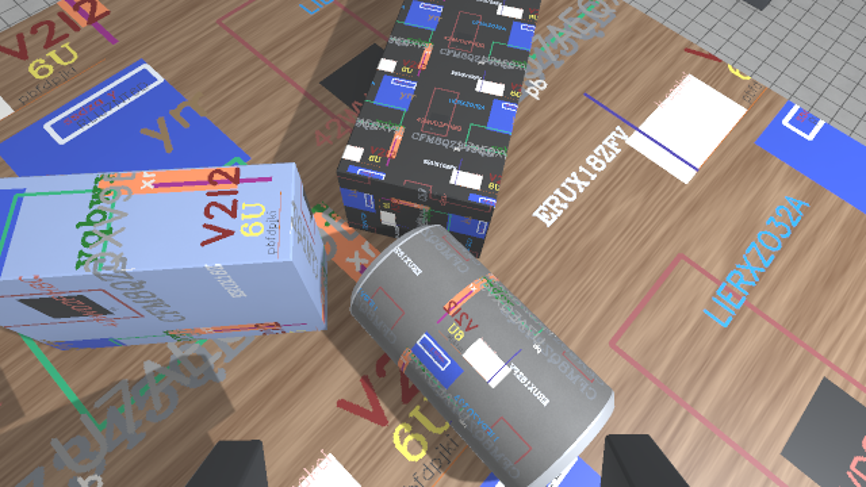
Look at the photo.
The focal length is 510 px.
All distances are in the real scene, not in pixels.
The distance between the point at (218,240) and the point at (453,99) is 5.8 in.
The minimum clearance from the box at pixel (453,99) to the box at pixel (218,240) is 0.9 in.
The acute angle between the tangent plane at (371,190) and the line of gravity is 0°.
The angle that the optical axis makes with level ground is 64°.
